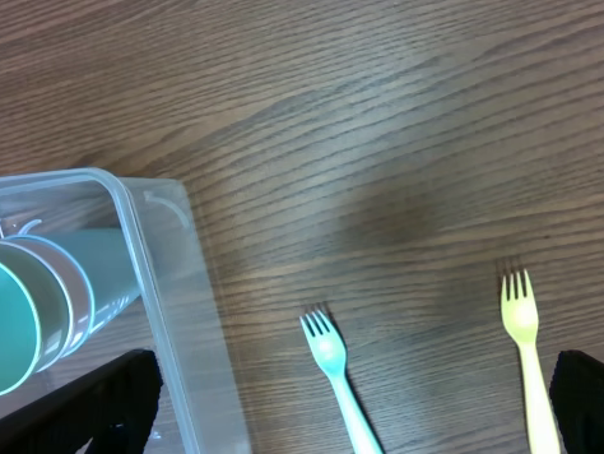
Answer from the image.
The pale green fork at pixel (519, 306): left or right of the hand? right
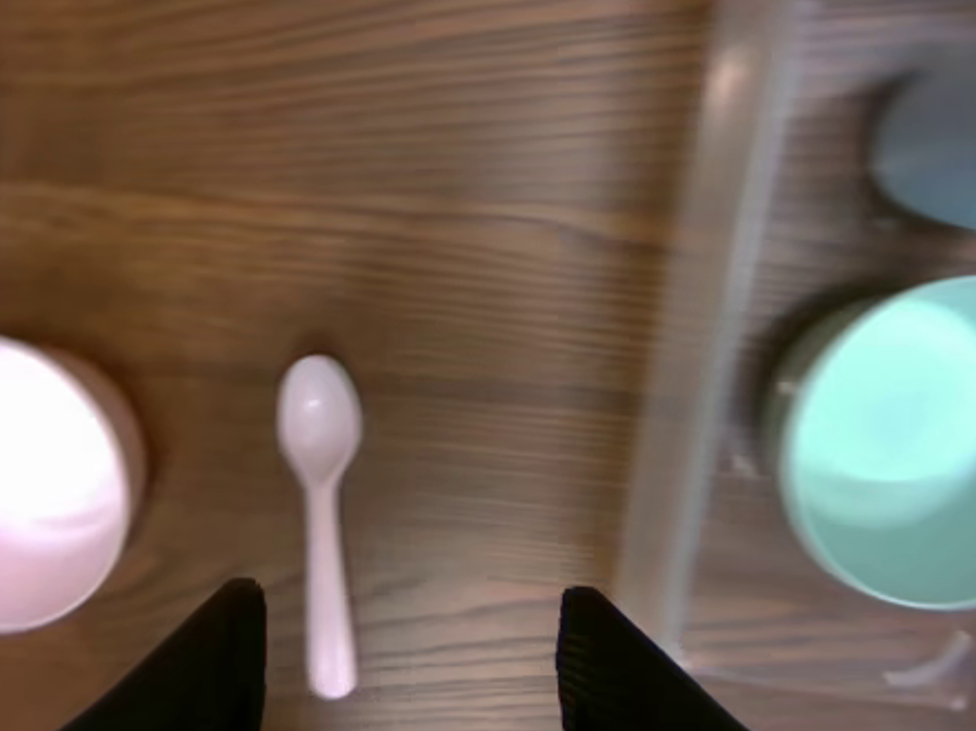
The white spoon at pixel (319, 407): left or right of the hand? left
